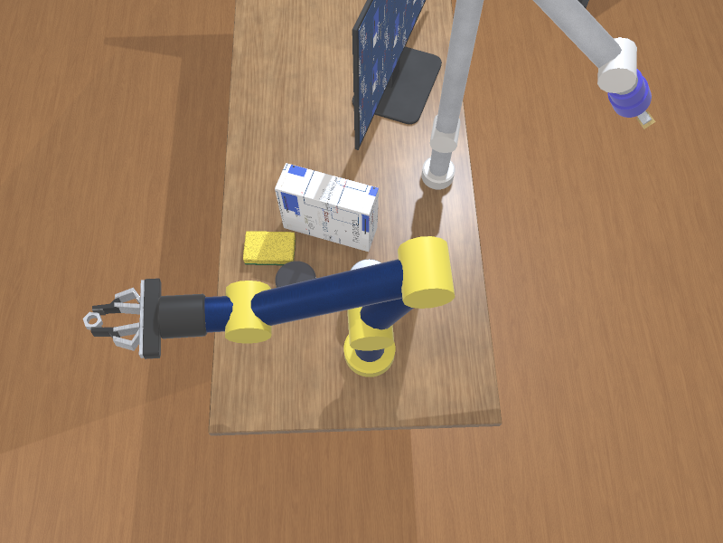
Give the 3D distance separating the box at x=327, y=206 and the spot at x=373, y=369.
0.33m.
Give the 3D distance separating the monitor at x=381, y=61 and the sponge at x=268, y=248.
0.45m.
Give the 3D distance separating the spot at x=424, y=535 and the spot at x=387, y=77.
1.40m.
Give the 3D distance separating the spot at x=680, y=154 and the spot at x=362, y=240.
1.84m.
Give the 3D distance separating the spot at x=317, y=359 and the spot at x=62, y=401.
1.33m.
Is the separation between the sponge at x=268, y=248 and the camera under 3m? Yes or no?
Yes.
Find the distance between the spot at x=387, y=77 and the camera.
1.47m.
